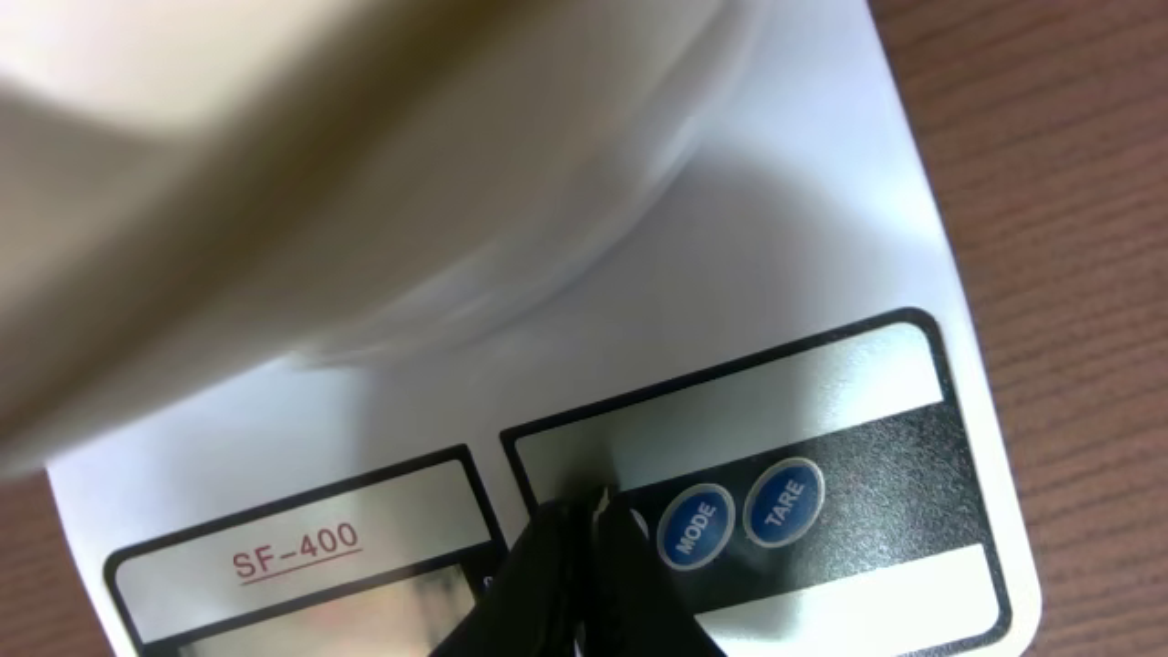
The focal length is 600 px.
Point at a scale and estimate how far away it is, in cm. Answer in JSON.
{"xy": [743, 376], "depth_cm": 9.0}
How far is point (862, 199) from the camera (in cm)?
8.7
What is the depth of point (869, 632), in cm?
9.4
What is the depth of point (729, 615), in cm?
9.5
